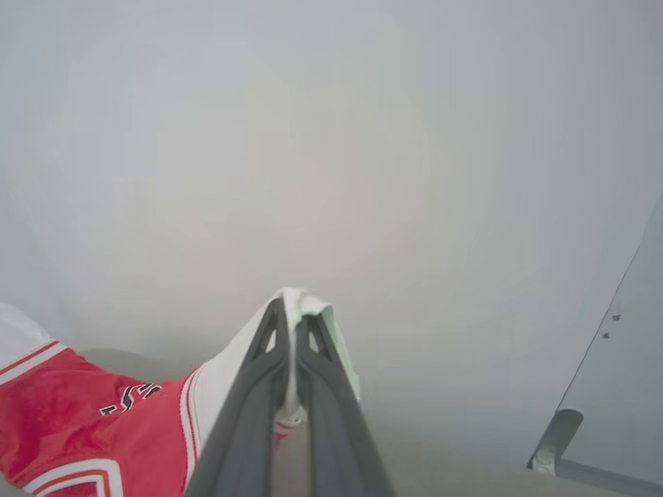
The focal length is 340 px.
Q1. How far away does the surface at (554, 305) sit from the point where this was shot? No need to be exact.
A1. 21 inches

Q2. The surface at (273, 126) — depth? No need to be exact.
A2. 19 inches

Q3. Is the surface at (630, 376) nearer than 40 inches to the camera or not? (Y/N)
A3. Y

